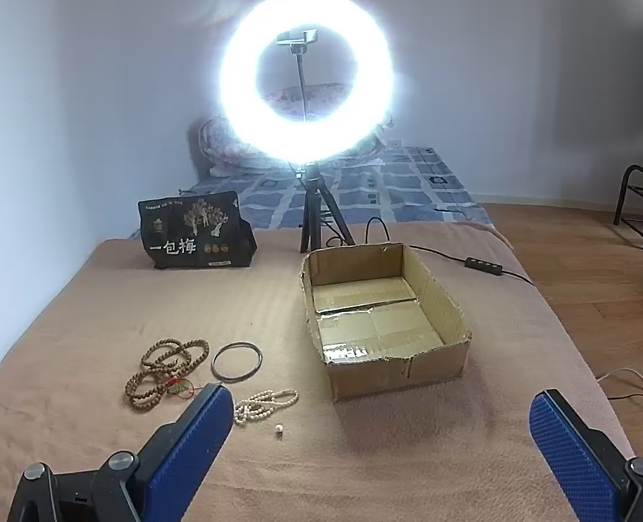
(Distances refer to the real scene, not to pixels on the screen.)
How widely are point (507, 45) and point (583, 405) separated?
1.793 metres

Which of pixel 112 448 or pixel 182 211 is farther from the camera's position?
pixel 182 211

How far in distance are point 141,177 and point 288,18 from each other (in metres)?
0.764

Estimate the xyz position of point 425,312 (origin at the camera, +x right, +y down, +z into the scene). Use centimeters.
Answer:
(14.8, 7.3, 49.2)

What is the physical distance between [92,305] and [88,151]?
420 mm

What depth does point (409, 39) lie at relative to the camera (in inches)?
58.34

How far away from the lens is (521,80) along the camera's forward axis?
1.471 metres

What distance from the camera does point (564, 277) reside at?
3.656 ft

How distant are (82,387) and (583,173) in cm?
231.2

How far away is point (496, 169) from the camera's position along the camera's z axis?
1722 millimetres

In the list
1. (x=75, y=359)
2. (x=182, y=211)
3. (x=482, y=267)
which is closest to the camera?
(x=75, y=359)

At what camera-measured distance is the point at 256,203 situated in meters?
1.028

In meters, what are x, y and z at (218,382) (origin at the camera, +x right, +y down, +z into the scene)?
(-0.133, 0.148, 0.418)

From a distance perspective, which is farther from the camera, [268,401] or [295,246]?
[295,246]

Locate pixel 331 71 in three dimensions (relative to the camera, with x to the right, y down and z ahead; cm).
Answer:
(2.1, -91.1, 155.9)

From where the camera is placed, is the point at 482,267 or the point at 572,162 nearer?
the point at 482,267

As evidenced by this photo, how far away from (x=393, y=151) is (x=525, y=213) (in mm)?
792

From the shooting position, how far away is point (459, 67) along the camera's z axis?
4.952ft

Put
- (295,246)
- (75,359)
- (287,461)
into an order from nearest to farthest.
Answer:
(287,461)
(75,359)
(295,246)

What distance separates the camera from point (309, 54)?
60.27 inches

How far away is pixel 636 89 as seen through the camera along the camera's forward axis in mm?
1293

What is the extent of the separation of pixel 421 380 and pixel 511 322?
0.196 m

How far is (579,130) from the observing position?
1513 millimetres
